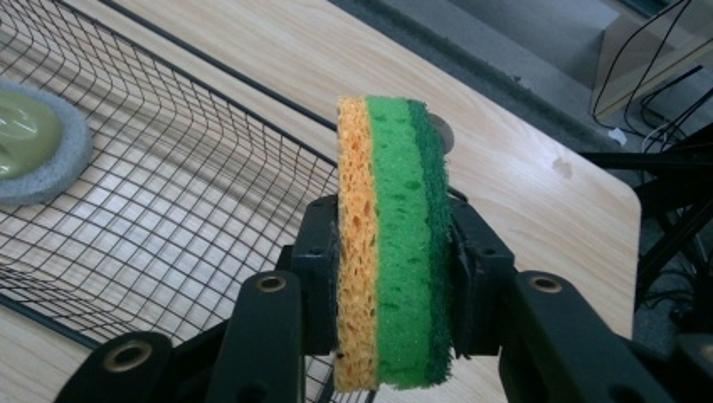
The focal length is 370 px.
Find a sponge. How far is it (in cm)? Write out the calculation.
Pixel: (394, 214)
Edge pixels: (342, 243), (446, 243)
Apparent size = 446 − 342 = 104 px
Real size ≈ 2.4 cm
Distance = focal length × real size ÷ apparent size = 370 × 2.4 ÷ 104 = 8.5 cm
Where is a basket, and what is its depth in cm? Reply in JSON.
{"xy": [130, 256], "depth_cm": 24.4}
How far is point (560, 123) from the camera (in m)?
1.327
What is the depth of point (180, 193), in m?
0.267
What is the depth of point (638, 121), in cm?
145.8
